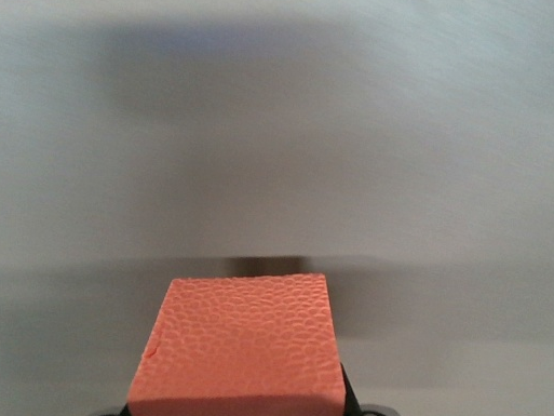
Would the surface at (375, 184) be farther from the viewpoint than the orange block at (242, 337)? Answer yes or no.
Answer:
Yes.
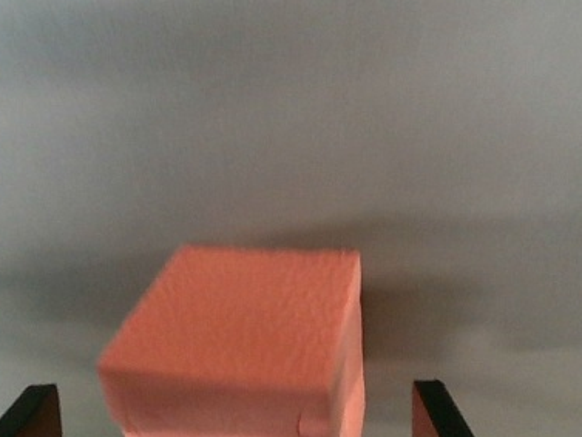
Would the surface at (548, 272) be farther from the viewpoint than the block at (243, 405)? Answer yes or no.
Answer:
Yes.
